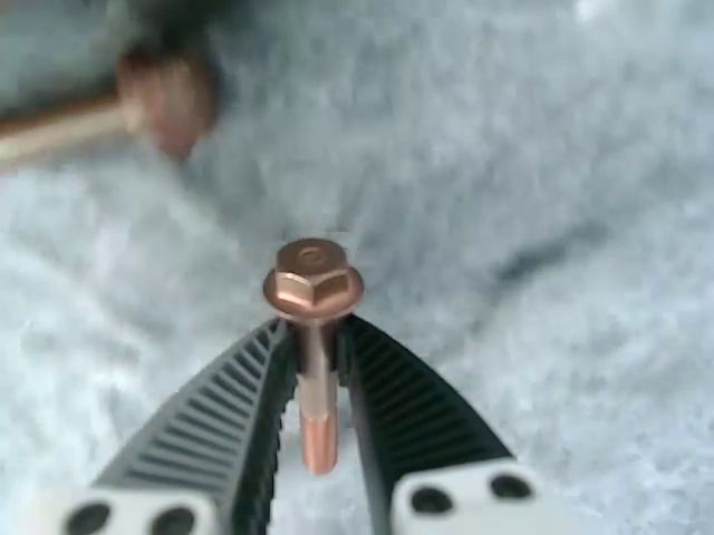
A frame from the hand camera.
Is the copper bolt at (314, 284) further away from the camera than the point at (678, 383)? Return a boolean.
false
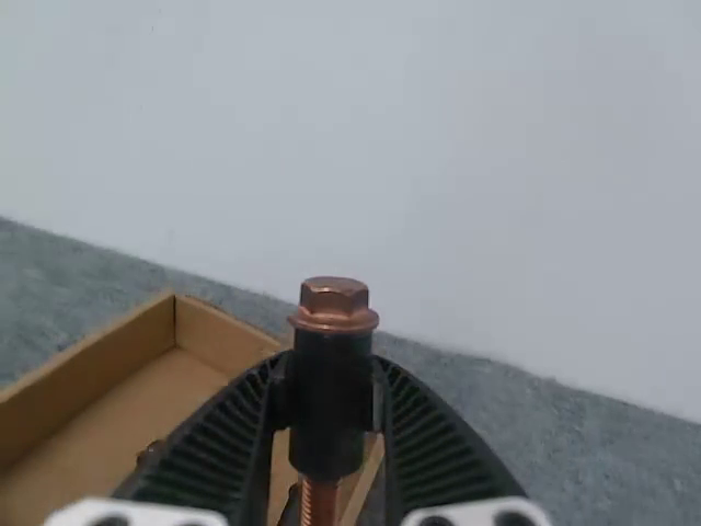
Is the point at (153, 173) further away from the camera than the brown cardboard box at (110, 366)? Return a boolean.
true
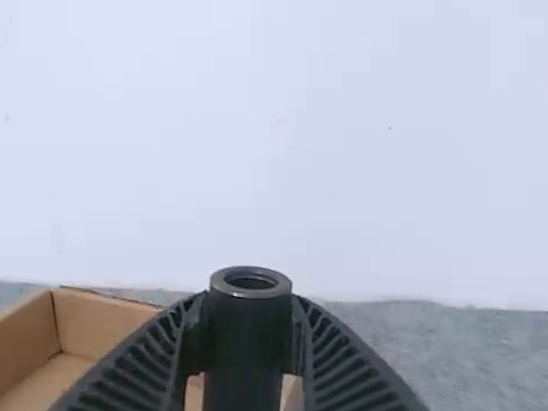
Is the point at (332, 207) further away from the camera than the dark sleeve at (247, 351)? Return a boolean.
true
